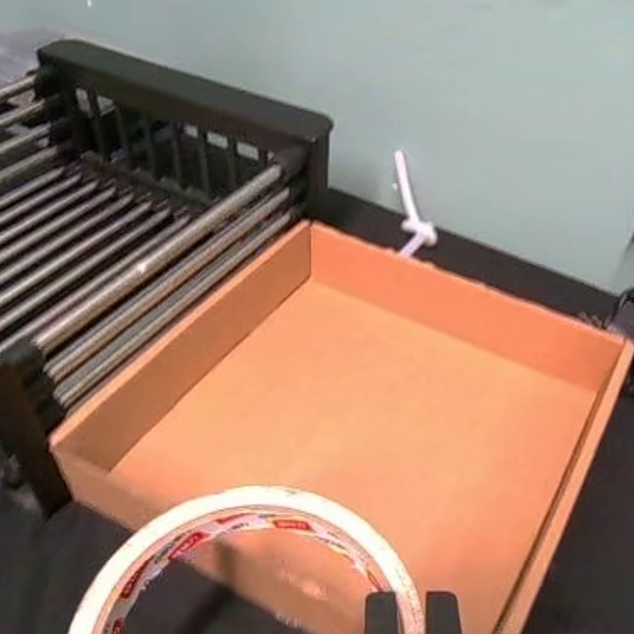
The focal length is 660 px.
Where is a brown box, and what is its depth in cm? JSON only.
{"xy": [362, 377], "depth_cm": 35.9}
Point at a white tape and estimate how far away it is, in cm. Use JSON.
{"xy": [254, 508], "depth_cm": 19.1}
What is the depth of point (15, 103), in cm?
49.0
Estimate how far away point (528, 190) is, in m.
0.42
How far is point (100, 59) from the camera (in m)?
0.41
